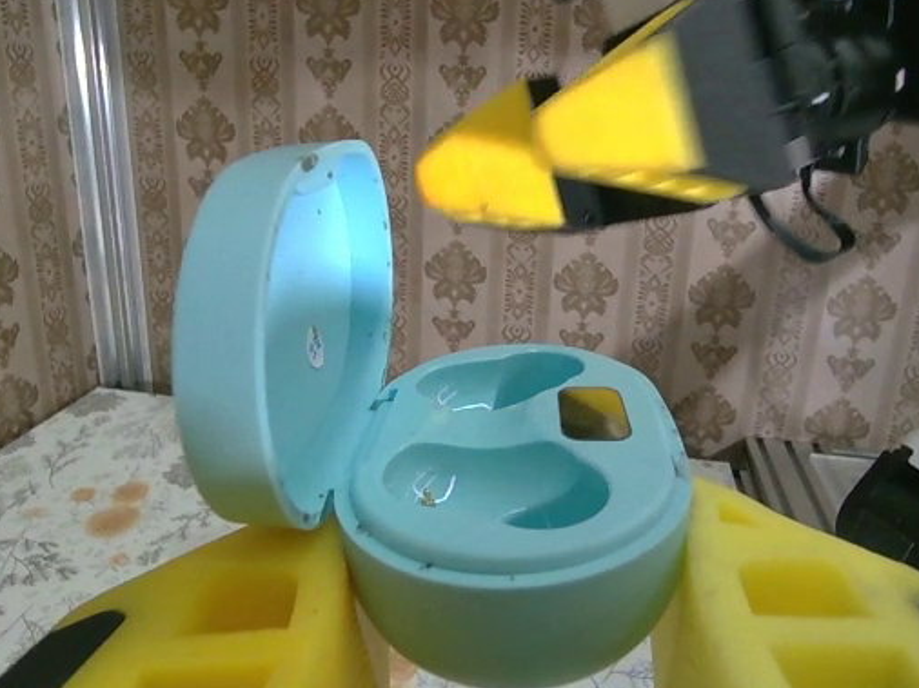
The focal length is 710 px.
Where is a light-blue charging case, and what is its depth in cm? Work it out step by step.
Pixel: (534, 543)
Edges: (188, 242), (652, 628)
Size in the image = √((652 - 188)² + (628 - 242)²) = 604 px
True size ≈ 6.7 cm
Depth = focal length × true size / size in the image = 710 × 6.7 / 604 = 7.9 cm
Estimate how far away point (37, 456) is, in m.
0.667
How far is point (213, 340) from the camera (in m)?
0.072
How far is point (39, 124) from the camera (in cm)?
70.6
